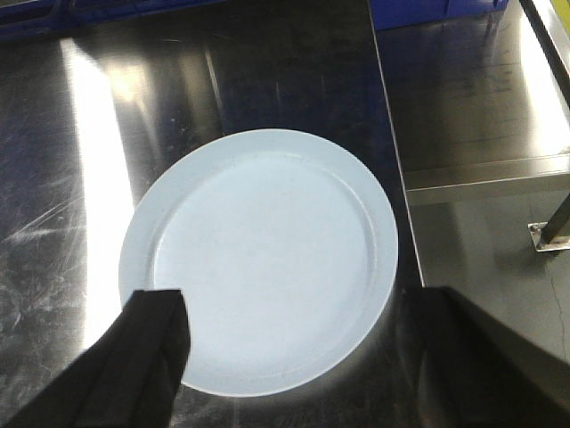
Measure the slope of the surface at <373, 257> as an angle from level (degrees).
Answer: 23 deg
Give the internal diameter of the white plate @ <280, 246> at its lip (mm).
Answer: 170mm
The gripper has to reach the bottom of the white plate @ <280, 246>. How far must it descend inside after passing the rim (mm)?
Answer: 13mm
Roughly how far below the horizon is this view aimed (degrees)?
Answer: 59 deg
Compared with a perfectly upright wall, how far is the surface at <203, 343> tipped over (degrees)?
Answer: 81 deg
